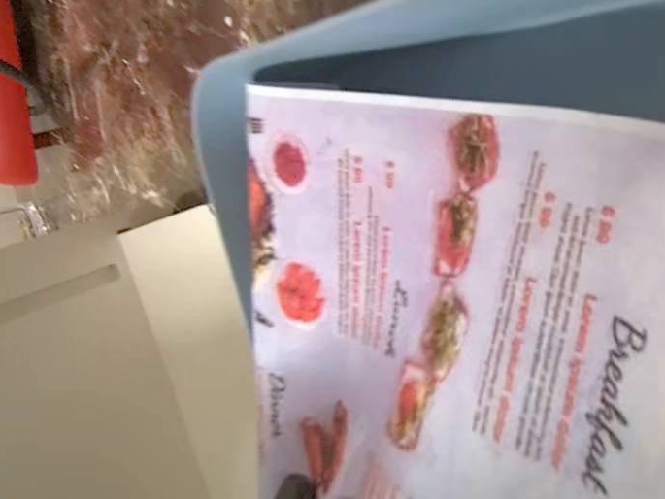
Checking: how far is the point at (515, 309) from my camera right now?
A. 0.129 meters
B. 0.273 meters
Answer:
A
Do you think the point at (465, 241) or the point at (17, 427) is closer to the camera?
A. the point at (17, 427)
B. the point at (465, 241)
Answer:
B
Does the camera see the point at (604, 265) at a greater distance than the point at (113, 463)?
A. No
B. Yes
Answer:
A
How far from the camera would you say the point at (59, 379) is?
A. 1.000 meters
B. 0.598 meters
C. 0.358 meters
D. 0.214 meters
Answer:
C
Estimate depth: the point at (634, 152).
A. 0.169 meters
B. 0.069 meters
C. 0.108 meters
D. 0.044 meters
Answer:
C
